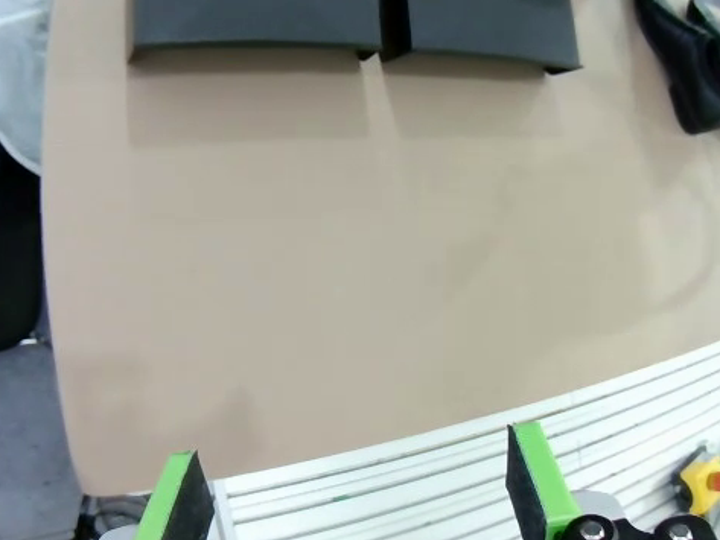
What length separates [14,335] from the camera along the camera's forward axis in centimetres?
87.3

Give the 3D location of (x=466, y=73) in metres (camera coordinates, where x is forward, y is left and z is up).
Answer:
(0.571, -0.116, 0.215)

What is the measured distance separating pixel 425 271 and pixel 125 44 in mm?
351

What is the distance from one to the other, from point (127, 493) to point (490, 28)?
1.767 ft

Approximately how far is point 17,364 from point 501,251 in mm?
1119

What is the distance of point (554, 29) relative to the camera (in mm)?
538

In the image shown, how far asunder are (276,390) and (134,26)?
321 mm

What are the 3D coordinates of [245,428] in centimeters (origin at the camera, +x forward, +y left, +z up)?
(43.0, 9.3, -12.9)

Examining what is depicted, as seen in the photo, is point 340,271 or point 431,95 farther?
point 431,95

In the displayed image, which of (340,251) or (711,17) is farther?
(711,17)

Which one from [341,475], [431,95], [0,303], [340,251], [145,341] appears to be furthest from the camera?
[0,303]

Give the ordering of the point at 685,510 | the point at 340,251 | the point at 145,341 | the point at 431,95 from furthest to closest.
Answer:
the point at 685,510 > the point at 431,95 > the point at 340,251 > the point at 145,341

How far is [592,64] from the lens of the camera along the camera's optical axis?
0.65 meters

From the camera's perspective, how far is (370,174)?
50.9cm

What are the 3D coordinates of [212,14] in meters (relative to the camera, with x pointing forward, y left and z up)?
(0.410, 0.120, 0.211)

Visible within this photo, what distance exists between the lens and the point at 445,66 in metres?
0.56

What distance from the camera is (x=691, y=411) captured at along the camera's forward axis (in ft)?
2.63

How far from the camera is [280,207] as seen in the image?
1.552 feet

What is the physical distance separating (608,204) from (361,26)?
0.36 m

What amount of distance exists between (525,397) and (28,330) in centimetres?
87.3

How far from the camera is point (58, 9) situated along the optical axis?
16.85 inches

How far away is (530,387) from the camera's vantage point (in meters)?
0.53

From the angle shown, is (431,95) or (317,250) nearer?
(317,250)
